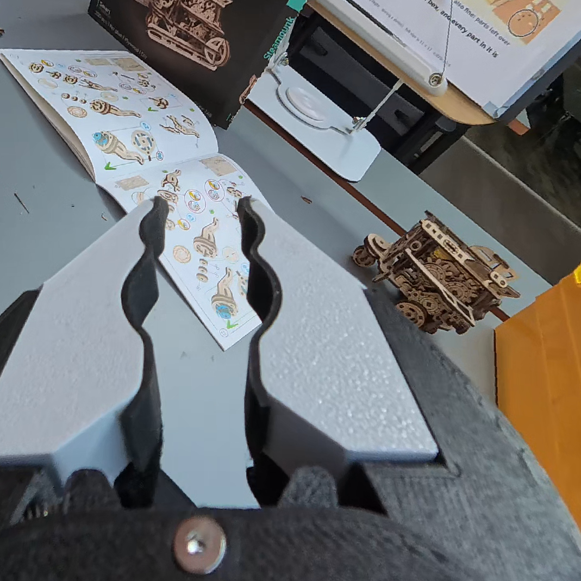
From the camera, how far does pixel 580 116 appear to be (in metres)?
4.40

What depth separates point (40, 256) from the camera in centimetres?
23.7

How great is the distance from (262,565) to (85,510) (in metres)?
0.02

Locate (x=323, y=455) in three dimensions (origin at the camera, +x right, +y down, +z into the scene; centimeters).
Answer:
(0.4, 2.3, 7.0)

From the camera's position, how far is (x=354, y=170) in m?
0.54

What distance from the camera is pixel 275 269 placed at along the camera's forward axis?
0.10 metres

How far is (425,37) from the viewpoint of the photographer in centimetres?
41.3

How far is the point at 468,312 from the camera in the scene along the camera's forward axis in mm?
382

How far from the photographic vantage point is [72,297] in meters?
0.09

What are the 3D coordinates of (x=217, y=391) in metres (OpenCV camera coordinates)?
(-0.047, 0.057, 0.268)

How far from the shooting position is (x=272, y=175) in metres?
0.43

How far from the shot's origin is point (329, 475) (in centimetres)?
6.6

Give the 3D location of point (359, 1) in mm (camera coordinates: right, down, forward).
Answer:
(62, -277, 405)
